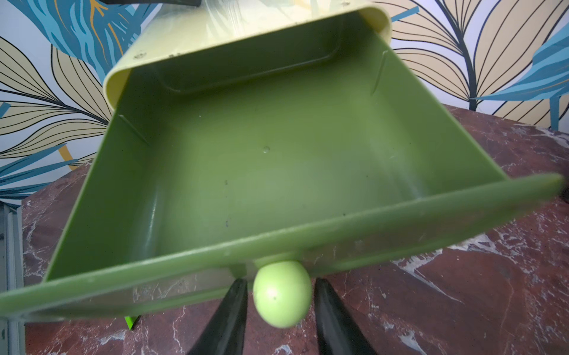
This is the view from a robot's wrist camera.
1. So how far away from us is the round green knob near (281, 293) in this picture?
The round green knob near (281, 293) sits about 7.6 centimeters away.
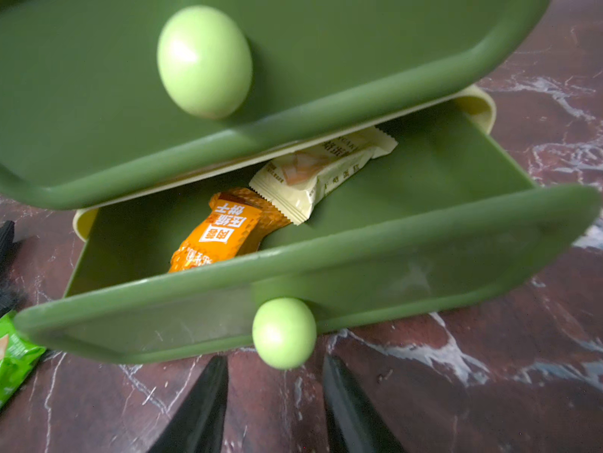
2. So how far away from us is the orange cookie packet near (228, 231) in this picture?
The orange cookie packet near (228, 231) sits about 13.9 centimeters away.
